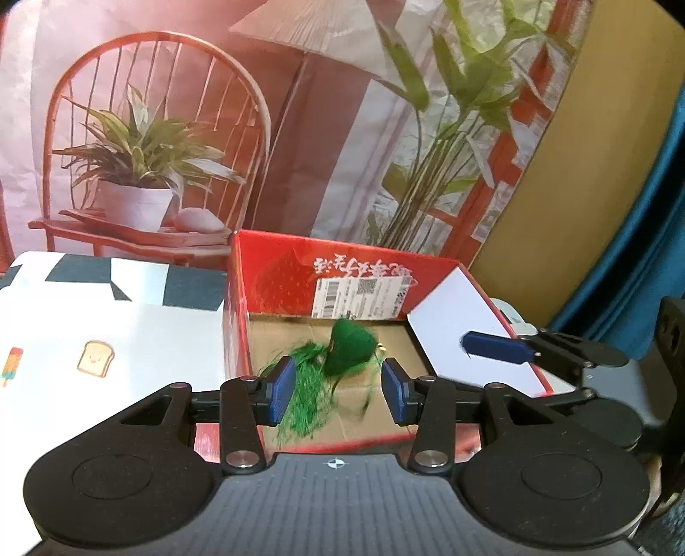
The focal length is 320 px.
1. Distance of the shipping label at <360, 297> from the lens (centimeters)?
about 39.6 centimetres
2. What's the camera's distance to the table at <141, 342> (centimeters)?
about 29.8 centimetres
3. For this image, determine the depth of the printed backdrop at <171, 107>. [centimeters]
about 35.9 centimetres
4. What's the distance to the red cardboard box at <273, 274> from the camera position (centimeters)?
about 33.8 centimetres
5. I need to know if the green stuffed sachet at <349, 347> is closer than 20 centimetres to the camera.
no
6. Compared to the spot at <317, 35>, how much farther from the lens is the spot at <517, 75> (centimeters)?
about 7.1 centimetres
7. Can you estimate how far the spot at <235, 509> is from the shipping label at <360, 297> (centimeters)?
about 35.7 centimetres
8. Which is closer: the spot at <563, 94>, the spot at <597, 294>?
the spot at <563, 94>
